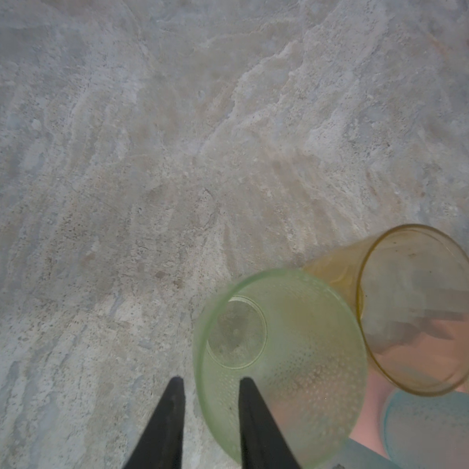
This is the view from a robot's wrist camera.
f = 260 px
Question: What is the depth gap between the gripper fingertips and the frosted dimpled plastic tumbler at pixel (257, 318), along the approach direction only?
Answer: Approx. 0.083m.

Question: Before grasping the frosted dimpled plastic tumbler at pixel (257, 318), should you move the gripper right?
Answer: Yes.

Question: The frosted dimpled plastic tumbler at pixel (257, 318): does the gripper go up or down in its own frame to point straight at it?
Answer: Down.

